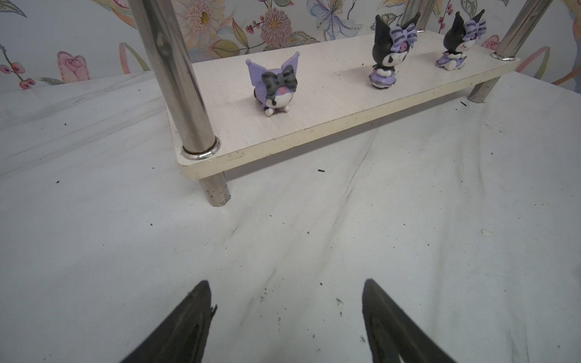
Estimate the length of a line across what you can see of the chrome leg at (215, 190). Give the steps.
Physical span ≈ 2.2 cm
Edge pixels: (205, 194), (227, 187)
Span in pixels = √((227 − 205)² + (194 − 187)²) = 23 px
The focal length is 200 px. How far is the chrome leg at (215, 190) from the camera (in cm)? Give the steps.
Distance = focal length × physical span / span in pixels = 200 × 2.2 / 23 = 19.1 cm
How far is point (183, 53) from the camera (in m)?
0.12
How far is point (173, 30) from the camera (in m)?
0.11
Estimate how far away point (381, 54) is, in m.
0.21
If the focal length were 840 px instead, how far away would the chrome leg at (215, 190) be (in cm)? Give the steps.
Distance = focal length × physical span / span in pixels = 840 × 2.2 / 23 = 80.3 cm
